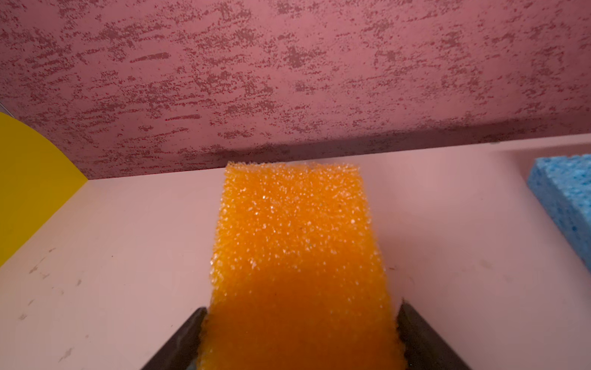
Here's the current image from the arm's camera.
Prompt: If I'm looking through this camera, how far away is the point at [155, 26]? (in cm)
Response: 31.5 cm.

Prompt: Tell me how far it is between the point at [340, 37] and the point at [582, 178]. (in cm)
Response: 24.6 cm.

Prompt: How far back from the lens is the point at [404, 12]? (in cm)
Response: 26.4 cm.

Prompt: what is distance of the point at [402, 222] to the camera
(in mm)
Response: 143 mm.

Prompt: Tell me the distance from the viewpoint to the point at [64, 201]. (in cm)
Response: 23.8 cm.

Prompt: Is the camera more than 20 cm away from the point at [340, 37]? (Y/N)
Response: Y.

